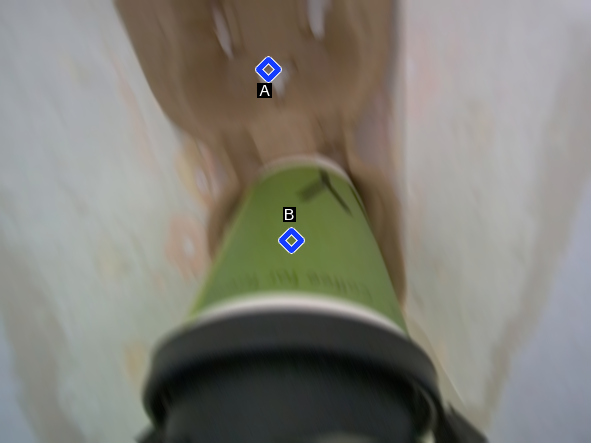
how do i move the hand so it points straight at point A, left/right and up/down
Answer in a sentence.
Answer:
The sideways and vertical offset from the gripper's axis to point A is 0.018 m to the left and 0.100 m up.
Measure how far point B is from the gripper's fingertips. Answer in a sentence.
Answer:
The gap between the jaw tips and point B is about 0.056 m.
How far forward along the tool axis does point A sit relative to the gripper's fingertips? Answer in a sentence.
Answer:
The along-axis distance from the fingertips to point A works out to 0.127 m.
